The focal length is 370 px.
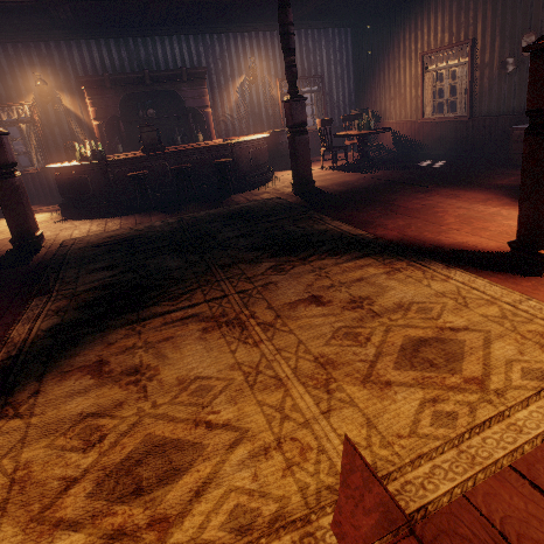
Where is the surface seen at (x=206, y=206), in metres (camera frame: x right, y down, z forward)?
(-1.20, -1.24, 6.82)

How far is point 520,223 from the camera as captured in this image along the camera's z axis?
2.86m

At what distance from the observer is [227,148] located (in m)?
8.18

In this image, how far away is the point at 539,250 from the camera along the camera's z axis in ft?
9.03

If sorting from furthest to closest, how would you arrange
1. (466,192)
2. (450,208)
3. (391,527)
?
(466,192)
(450,208)
(391,527)

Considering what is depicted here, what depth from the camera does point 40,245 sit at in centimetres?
553

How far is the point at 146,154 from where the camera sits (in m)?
7.54

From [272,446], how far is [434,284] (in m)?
1.81

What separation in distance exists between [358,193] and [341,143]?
6675 millimetres

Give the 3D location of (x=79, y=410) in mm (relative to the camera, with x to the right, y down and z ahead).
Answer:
(-1027, 727, 2119)

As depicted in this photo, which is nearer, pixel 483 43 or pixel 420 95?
pixel 483 43

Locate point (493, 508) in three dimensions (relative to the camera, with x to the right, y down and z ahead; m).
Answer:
(0.78, 0.82, 1.38)

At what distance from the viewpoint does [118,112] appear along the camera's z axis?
30.5 feet

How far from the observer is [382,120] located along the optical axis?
1084 centimetres

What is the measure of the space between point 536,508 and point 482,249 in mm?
2527

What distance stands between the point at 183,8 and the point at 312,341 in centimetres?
880

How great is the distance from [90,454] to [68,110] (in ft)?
32.5

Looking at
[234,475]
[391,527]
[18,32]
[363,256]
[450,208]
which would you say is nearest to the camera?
[391,527]

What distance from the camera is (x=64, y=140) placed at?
9.45 m

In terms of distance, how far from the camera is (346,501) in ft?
4.78

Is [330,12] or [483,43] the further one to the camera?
[330,12]

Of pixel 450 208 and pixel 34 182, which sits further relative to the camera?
pixel 34 182

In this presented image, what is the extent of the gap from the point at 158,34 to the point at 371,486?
10955mm
